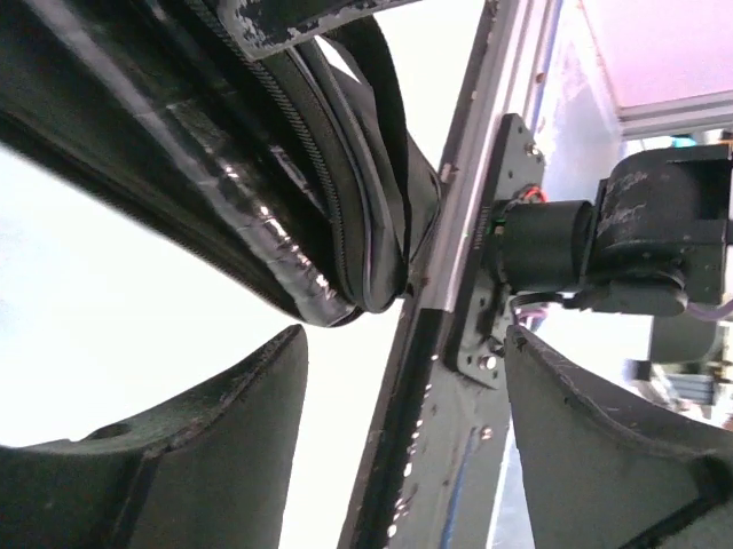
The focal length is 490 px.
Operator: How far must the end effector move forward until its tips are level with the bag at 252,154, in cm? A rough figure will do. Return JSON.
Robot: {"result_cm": 6}
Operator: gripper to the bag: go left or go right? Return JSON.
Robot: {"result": "left"}
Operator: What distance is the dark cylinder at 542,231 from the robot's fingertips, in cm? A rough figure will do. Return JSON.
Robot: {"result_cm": 19}
